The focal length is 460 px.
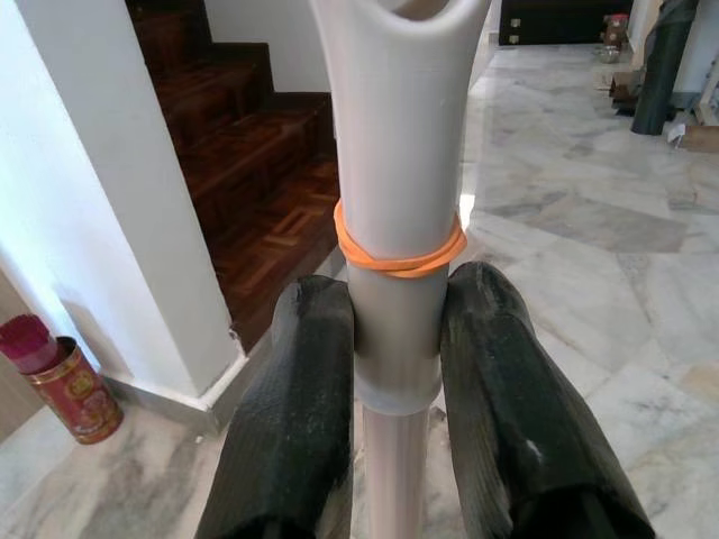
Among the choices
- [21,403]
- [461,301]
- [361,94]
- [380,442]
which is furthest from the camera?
[21,403]

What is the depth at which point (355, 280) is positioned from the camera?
84mm

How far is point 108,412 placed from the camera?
97.9 cm

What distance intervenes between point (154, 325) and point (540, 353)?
0.86 m

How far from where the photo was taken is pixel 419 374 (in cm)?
9.9

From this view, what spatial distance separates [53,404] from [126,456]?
17.9cm

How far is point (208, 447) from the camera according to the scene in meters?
0.96

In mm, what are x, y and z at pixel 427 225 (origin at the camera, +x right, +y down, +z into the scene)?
(10, -7, 74)

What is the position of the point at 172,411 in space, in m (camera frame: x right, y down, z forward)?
(-0.417, 0.313, 0.988)

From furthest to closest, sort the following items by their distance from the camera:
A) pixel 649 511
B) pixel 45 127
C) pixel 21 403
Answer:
pixel 21 403 → pixel 649 511 → pixel 45 127

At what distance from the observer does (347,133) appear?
6.9 cm

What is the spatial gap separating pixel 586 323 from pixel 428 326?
120.3 centimetres

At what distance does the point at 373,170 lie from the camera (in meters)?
0.07

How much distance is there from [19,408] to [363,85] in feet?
4.32

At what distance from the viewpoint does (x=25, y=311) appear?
101.4 cm

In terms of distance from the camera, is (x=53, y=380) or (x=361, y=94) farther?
(x=53, y=380)

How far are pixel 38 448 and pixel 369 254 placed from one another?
1.23 metres

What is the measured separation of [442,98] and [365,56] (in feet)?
0.04

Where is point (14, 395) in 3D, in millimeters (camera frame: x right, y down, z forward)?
(-798, 293, 1036)

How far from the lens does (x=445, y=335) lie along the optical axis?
0.289ft

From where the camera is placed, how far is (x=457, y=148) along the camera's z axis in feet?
0.23

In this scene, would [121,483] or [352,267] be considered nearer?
[352,267]

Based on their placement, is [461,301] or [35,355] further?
[35,355]
